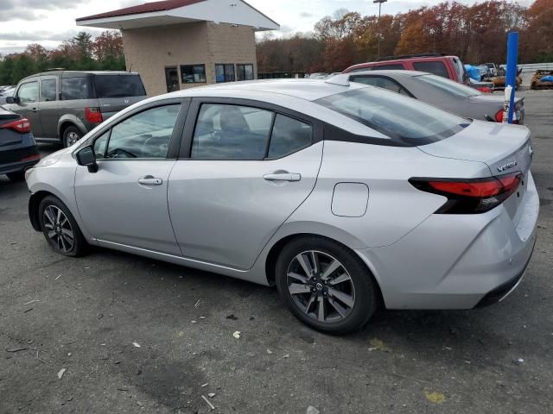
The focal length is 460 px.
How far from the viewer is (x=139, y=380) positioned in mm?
2684

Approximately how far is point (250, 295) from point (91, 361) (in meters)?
1.25

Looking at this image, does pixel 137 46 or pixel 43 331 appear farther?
pixel 137 46

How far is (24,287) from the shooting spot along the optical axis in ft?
13.1

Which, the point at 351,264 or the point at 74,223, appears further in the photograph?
the point at 74,223

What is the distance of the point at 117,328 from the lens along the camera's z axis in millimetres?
3258

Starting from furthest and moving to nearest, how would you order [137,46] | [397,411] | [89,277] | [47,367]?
[137,46], [89,277], [47,367], [397,411]

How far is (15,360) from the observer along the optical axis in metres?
2.95

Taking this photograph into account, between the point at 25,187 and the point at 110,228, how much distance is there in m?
4.84

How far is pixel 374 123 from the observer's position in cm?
288

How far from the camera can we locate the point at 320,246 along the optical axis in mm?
2807

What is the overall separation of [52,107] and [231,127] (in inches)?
338

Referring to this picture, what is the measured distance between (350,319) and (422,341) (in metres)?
0.49

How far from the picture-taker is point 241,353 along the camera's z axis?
9.53 ft

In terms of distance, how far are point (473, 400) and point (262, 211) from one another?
159cm

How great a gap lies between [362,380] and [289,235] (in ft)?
3.11

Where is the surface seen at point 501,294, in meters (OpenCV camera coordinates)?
(1.23, 0.48, 2.52)

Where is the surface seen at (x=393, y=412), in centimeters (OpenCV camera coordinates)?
(59, 103, 231)

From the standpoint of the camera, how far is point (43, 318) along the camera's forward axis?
3445mm

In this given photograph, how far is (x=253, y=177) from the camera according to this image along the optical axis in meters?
3.03

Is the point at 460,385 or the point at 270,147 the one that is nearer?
the point at 460,385

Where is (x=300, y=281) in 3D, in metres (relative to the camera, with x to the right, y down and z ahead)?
(0.16, 0.49, 3.02)

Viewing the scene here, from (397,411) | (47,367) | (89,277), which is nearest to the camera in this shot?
(397,411)
